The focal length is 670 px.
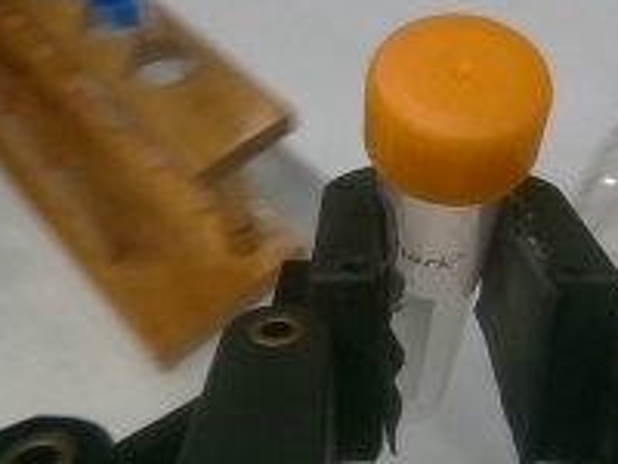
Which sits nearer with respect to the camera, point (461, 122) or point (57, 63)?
point (461, 122)

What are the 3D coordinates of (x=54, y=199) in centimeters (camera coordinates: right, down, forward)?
(-10.0, -1.3, 27.5)

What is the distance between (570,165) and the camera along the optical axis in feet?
0.959

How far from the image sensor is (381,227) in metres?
0.085

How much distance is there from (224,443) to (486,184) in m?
0.036

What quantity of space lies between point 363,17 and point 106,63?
17.9 centimetres

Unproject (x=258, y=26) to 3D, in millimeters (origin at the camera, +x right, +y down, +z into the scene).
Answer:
(-27, -109, 353)

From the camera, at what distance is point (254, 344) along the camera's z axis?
69mm

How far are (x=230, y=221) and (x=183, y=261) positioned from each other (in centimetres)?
3.0

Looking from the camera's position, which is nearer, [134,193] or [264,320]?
[264,320]

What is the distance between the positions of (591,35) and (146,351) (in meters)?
0.273

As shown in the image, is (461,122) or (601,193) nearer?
(461,122)

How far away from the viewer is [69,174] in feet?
0.928

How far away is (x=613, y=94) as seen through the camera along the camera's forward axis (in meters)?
0.317

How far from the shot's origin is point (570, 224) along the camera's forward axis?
0.081m

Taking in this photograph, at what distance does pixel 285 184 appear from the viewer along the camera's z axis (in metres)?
0.293

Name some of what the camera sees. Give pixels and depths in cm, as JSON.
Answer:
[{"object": "orange-capped tube", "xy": [452, 150], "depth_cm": 6.5}]

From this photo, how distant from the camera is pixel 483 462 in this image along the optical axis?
223 mm
